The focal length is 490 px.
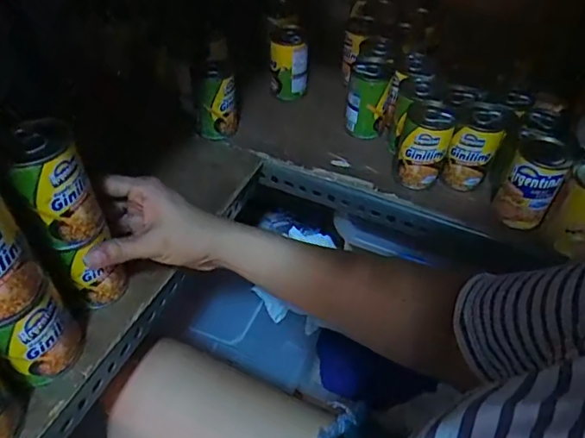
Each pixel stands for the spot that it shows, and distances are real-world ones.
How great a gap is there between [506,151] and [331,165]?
192 millimetres

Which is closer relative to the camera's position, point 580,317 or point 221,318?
point 580,317

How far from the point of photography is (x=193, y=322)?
0.673 m

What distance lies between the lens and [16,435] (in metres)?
0.360

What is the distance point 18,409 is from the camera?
0.370m

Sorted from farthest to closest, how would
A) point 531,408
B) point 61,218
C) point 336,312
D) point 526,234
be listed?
point 526,234
point 336,312
point 61,218
point 531,408

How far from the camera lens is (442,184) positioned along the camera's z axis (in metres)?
0.558

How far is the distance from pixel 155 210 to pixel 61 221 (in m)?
0.077

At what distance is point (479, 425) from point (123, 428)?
38.3 centimetres

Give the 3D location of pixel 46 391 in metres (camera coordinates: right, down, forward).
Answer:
(-0.195, 0.136, 0.387)

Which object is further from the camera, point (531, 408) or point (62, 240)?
point (62, 240)

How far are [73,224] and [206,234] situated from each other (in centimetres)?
10.3

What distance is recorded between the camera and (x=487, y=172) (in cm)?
54.9

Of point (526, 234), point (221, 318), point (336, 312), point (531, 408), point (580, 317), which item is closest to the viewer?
point (531, 408)

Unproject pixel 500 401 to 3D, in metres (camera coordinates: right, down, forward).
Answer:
(0.093, 0.082, 0.219)

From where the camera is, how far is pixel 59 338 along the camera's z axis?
383 mm

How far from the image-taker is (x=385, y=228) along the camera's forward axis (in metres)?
0.583

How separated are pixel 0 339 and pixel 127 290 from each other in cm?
12.8

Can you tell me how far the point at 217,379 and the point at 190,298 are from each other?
0.568 ft

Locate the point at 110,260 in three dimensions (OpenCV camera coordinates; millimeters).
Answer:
(-148, 34, 398)

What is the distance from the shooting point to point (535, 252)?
1.688 feet

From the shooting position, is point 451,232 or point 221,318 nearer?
point 451,232

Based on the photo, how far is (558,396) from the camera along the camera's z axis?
8.01 inches
